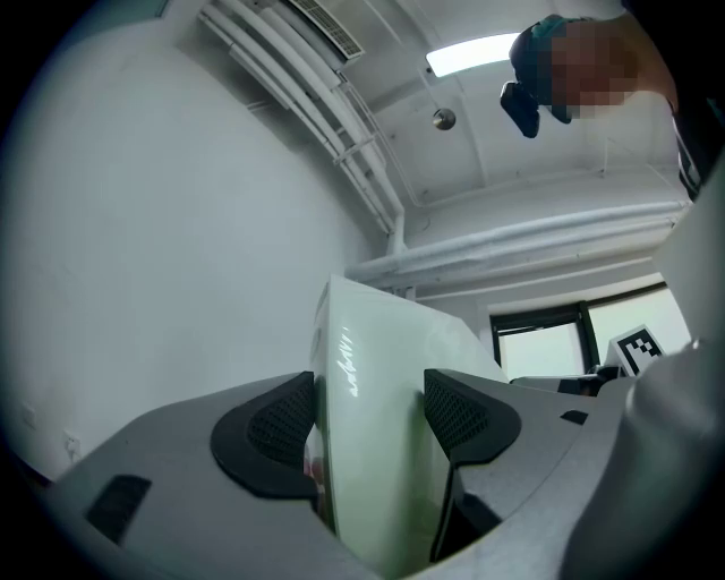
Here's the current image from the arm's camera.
Report the depth value at point (356, 165). 1.27 m
How much deeper does point (346, 197) sit in the image than point (264, 144)? 0.75 m
2 m: is point (503, 364) farther than that from the camera? Return a boolean. false
How far is it from point (426, 152) over to point (463, 197)? 0.65 m
